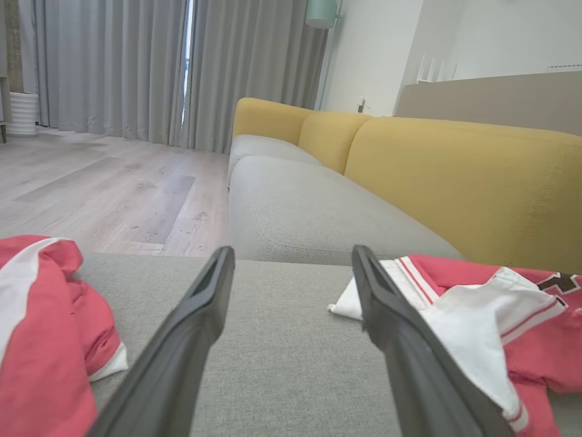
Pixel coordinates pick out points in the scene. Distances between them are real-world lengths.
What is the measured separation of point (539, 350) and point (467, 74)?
1.842 meters

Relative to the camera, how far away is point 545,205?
25.85 inches

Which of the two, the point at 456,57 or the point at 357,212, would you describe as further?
the point at 456,57

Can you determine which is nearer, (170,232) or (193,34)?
(170,232)

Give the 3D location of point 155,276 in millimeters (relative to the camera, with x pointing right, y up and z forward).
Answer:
(-158, -68, 342)

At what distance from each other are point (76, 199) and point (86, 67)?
2398 millimetres

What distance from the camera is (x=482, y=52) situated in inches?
61.96

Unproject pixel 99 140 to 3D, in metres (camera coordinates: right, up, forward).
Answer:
(-1.889, 0.772, 2.925)

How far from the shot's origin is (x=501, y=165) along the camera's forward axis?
750 mm

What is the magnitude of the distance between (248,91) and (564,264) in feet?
10.879

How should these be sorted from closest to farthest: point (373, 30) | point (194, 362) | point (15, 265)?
point (194, 362), point (15, 265), point (373, 30)

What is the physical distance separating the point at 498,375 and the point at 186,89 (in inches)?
144.71

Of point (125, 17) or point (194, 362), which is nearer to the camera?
point (194, 362)

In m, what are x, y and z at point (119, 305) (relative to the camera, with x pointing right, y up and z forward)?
(-0.165, -0.084, 0.279)

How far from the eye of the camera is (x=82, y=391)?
176 millimetres

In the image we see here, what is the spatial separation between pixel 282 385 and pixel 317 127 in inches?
88.15

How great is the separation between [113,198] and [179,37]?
7.794ft

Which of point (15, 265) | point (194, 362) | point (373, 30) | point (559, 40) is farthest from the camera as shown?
point (373, 30)

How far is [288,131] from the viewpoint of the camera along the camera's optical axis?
9.069 ft

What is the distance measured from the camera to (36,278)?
230mm

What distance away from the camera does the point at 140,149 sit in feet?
9.391

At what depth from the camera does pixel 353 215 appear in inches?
30.66

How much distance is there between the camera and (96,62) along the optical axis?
9.934ft
